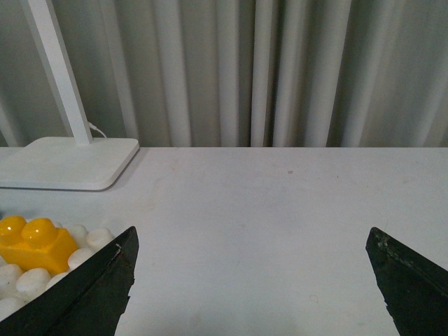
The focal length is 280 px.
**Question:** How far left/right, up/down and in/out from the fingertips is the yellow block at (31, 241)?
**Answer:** 18.7 centimetres left, 11.6 centimetres down and 11.3 centimetres forward

